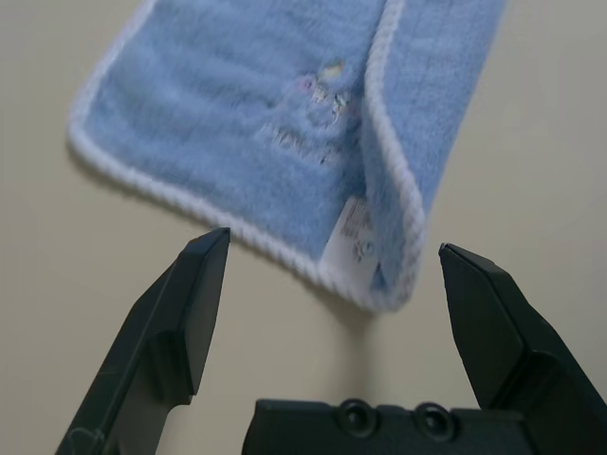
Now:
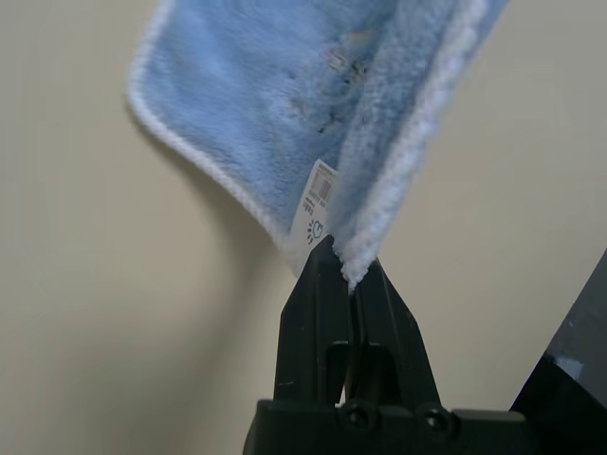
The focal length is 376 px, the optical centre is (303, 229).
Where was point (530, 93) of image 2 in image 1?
[503, 128]
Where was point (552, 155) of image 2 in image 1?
[548, 190]
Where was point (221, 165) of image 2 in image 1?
moved
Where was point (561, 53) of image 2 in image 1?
[522, 89]
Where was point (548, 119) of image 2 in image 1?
[531, 153]
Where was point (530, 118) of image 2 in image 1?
[510, 152]
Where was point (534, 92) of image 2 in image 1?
[506, 127]
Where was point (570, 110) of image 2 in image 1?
[551, 141]
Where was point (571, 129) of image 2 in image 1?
[559, 161]
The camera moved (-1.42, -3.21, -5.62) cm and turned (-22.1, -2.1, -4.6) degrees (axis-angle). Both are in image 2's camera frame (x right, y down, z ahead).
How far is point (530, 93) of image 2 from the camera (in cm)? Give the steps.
Match in image 1: (503, 128)
Lens distortion: small
Without the rotation = (503, 128) rotated by (22.1, 2.1, 4.6) degrees = (580, -38)
Disparity in y = -38 − 93 = -131 px
Pixels from centre = -38 − 229 = -267 px
Depth = (focal length × move down − pixels from centre × move ahead) / disparity = (376 × (-3.21) − (-267) × (-5.62)) / (-131) = (-1206.96 − 1500.54) / (-131) = -2707.5 / (-131) = 20.7 cm
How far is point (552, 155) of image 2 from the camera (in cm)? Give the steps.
Match in image 1: (548, 190)
Lens distortion: small
Without the rotation = (548, 190) rotated by (22.1, 2.1, 4.6) degrees = (608, 51)
Disparity in y = 51 − 155 = -104 px
Pixels from centre = 51 − 229 = -178 px
Depth = (focal length × move down − pixels from centre × move ahead) / disparity = (376 × (-3.21) − (-178) × (-5.62)) / (-104) = (-1206.96 − 1000.36) / (-104) = -2207.32 / (-104) = 21.2 cm
